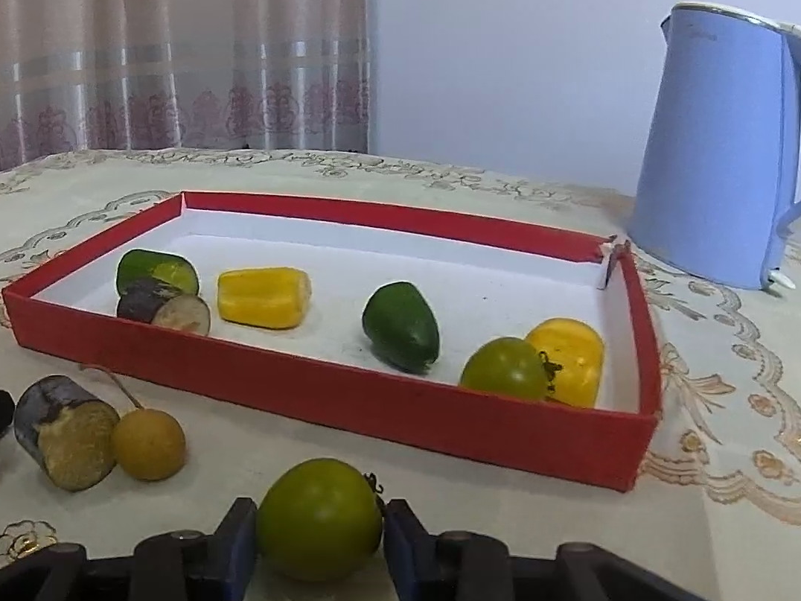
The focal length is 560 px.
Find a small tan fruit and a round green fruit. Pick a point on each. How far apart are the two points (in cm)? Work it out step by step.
Small tan fruit: at (149, 442), depth ≈ 18.4 cm
Round green fruit: at (321, 529), depth ≈ 12.7 cm
Gap across the image ≈ 6.1 cm
Depth gap = 18.4 − 12.7 = 5.7 cm
Distance = √(gap across the image² + depth gap²) = √(6.1² + 5.7²) = 8.3 cm
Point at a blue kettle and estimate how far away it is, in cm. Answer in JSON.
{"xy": [726, 156], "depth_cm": 32.2}
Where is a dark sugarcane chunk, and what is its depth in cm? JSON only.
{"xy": [67, 431], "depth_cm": 17.5}
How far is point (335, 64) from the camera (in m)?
1.269
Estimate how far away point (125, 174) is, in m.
0.619
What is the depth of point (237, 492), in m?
0.189
